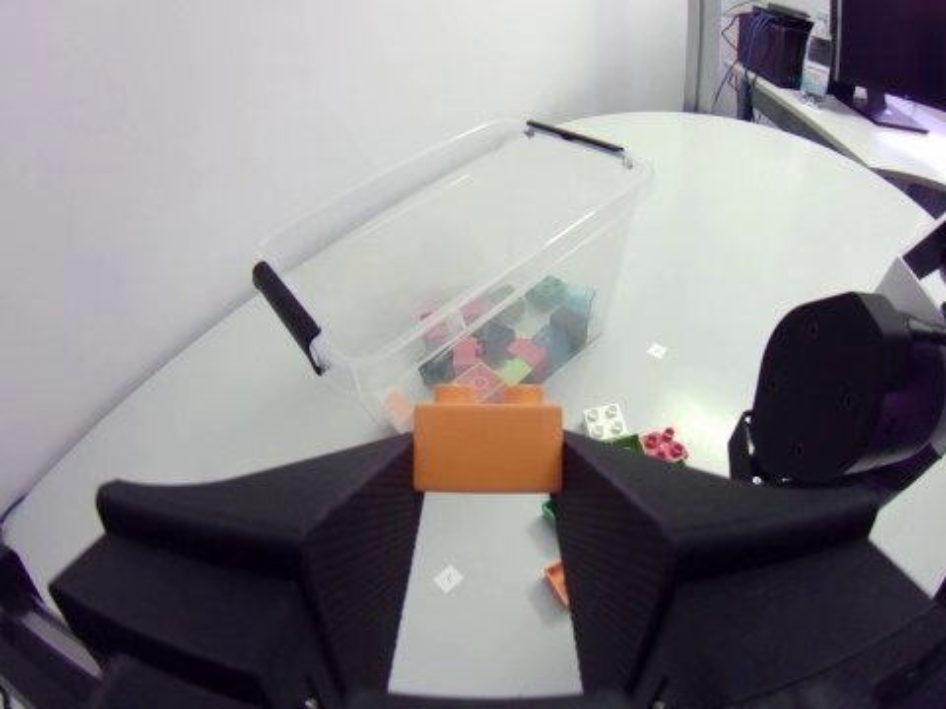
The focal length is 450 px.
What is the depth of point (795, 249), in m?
0.494
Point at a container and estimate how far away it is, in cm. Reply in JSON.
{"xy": [497, 207], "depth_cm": 45.9}
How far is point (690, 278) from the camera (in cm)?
47.9
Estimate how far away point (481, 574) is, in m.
0.293
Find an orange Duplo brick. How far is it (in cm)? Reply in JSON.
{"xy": [485, 444], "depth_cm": 9.2}
